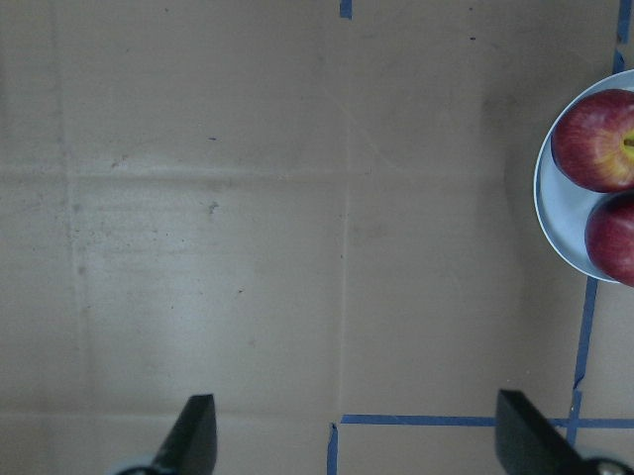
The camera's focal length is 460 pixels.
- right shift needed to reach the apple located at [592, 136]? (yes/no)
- Yes
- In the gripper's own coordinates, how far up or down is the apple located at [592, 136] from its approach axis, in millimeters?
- Move the gripper 117 mm up.
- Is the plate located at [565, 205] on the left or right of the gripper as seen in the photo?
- Easy: right.
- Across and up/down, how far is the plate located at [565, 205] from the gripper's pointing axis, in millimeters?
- Move the gripper 206 mm right and 64 mm up.
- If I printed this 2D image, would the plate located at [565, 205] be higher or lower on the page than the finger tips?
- In the 2D image, the plate located at [565, 205] appears higher than the finger tips.
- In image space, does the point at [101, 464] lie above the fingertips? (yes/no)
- No.
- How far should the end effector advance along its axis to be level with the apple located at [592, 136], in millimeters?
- 188 mm forward.
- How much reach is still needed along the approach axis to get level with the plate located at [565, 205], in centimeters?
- Approximately 25.4 cm.
